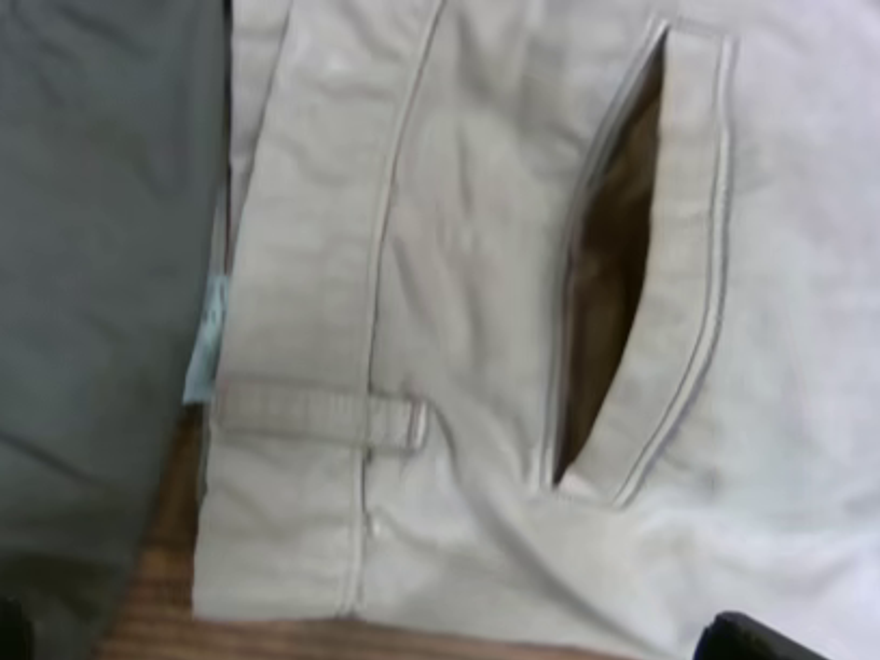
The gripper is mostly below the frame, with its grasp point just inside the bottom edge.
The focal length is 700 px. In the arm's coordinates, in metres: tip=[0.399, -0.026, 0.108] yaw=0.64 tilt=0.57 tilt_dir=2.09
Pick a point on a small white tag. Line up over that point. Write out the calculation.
Small white tag: pixel (201, 369)
Going straight down, the gripper lands at: (337, 553)
Error right in the image ≈ -0.039 m
Error up in the image ≈ 0.050 m
Image right, in the arm's axes = (cos(yaw), sin(yaw)) = (cos(0.64), sin(0.64)) = (0.802, 0.597)
Image up, in the arm's axes = (-sin(yaw), cos(yaw)) = (-0.597, 0.802)
Move = error right × image right + error up × image up = -0.039 × (0.802, 0.597) + 0.050 × (-0.597, 0.802) = (-0.061, 0.017) m
Goal = tip + move = (0.399, -0.026) + (-0.061, 0.017) = (0.338, -0.009) m
Distance to move = √((-0.061)² + 0.017²) = 0.063 m
Lined up to begin with (within 0.02 m)? 0.063 ≥ 0.02, so no
